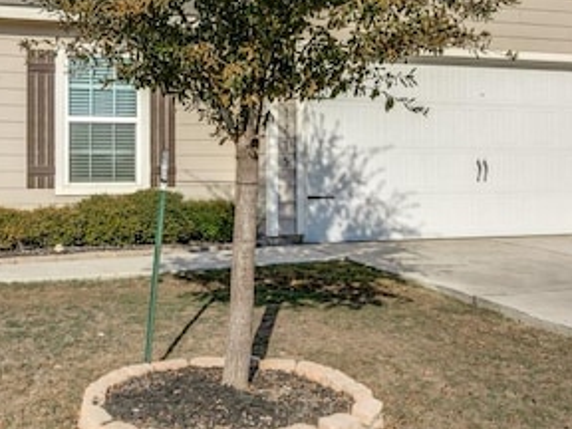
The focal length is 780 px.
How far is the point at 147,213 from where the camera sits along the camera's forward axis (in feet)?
28.8

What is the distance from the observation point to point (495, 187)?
33.9ft

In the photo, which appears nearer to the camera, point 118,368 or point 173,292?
point 118,368

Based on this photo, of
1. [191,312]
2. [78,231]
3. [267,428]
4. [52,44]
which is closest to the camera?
[267,428]

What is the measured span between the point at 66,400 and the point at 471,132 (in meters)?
7.38

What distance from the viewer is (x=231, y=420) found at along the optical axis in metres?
3.56

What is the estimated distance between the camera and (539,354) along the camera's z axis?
16.2 ft

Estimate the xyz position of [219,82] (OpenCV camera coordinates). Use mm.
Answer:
(-294, -582, 3406)

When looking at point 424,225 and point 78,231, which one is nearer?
point 78,231

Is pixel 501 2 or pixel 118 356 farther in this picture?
pixel 118 356

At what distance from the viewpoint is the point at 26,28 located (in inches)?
346

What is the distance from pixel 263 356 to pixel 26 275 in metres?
3.46

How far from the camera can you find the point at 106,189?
362 inches

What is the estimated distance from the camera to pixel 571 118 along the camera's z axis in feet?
34.9

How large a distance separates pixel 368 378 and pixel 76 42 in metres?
2.37

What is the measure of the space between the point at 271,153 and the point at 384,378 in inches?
209

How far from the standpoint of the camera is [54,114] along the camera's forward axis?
8.88 meters

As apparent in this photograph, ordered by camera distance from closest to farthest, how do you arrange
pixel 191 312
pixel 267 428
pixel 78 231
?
1. pixel 267 428
2. pixel 191 312
3. pixel 78 231

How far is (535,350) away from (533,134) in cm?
597

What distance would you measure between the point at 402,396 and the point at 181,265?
429 centimetres

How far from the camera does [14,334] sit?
5.15m

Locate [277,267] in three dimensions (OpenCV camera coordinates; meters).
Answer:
(-0.10, 0.52, 7.84)

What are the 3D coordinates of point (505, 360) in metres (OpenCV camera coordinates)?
(1.30, 0.86, 4.81)
